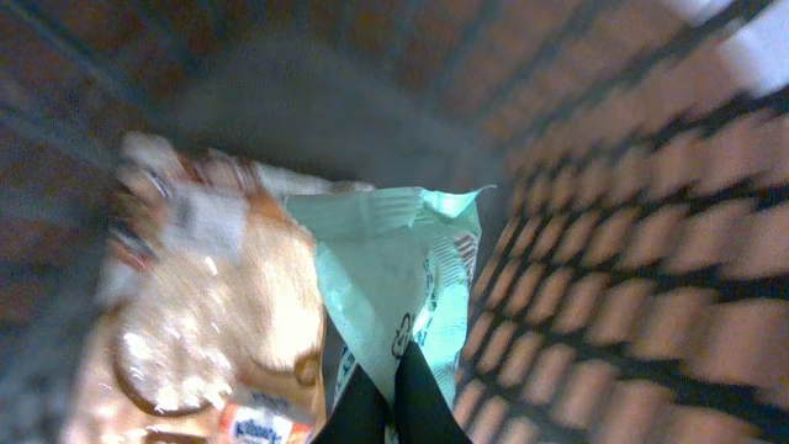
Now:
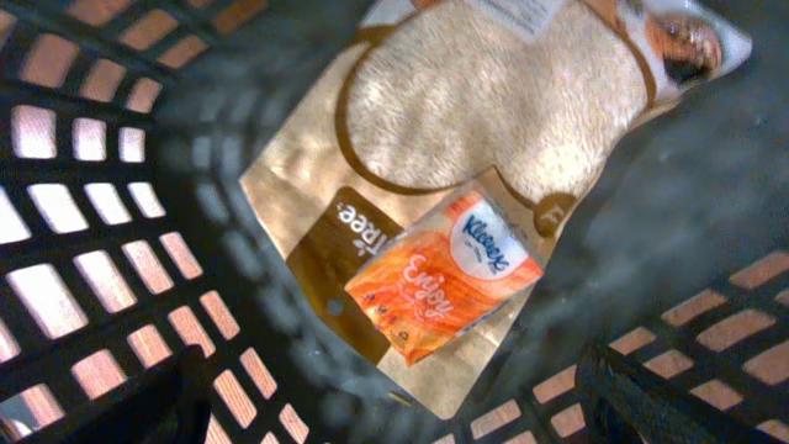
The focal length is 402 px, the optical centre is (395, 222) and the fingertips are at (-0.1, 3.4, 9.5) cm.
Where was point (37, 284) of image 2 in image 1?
out of view
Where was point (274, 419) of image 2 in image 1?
out of view
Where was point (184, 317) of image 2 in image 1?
out of view
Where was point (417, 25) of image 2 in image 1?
[152, 285]
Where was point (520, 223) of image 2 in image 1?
[284, 396]
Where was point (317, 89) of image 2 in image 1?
[87, 366]
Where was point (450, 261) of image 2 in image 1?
out of view
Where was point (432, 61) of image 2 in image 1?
[173, 303]
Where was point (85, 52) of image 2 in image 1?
out of view
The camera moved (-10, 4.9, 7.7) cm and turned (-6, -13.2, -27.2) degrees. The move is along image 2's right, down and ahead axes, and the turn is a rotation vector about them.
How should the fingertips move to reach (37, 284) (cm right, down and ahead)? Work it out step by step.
Match in image 1: out of view, so can't triangulate
Depth ≈ 13.1 cm
Right of the camera = (x − centre x) × depth / focal length = (37 − 395) × 13.1 / 402 = -11.7 cm
Down from the camera = (y − centre y) × depth / focal length = (284 − 222) × 13.1 / 402 = 2.0 cm
Offset = (right, down, depth) − fingertips = (-11.7, 2.0, 13.1) − (-0.1, 3.4, 9.5) = (-11.6, -1.4, 3.6) cm
Between the fingers? no
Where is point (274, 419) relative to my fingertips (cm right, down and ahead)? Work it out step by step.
Match in image 1: out of view, so can't triangulate
Depth ≈ 19.3 cm
Right of the camera ≈ -5.9 cm
Down from the camera ≈ 9.6 cm
Offset = (right, down, depth) − fingertips = (-5.9, 9.6, 19.3) − (-0.1, 3.4, 9.5) = (-5.8, 6.2, 9.8) cm
Between the fingers? no
